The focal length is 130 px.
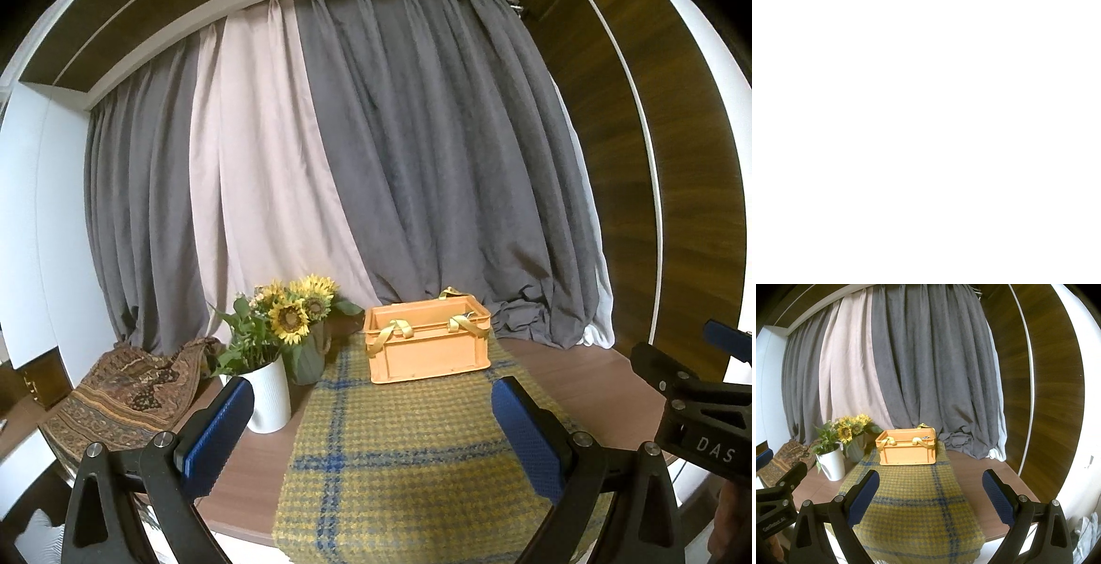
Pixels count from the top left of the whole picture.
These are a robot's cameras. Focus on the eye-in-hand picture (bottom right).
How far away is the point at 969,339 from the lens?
51.2 centimetres

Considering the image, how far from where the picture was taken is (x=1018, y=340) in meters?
0.372

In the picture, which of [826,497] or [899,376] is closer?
[826,497]

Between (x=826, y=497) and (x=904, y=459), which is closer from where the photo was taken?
(x=826, y=497)

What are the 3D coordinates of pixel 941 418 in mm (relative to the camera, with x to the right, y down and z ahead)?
(70, -82, 800)

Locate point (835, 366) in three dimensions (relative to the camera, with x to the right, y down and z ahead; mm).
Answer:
(-608, -419, 606)

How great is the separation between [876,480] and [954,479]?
47.1cm

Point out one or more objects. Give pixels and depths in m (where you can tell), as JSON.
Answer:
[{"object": "green vase", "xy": [857, 451], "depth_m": 0.652}, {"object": "small blue-and-white scrap", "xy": [925, 437]}]

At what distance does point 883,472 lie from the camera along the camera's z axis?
1.905 ft

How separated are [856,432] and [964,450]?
0.599 metres

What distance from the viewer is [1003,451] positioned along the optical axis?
2.022ft

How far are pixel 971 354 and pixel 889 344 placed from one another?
1.437ft

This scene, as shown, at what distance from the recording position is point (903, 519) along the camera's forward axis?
0.334 meters

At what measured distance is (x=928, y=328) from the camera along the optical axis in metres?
0.563

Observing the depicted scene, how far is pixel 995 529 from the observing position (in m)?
0.271

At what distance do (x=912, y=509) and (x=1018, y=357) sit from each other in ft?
2.361

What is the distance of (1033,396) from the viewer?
0.375 metres

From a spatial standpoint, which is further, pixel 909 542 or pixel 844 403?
pixel 844 403
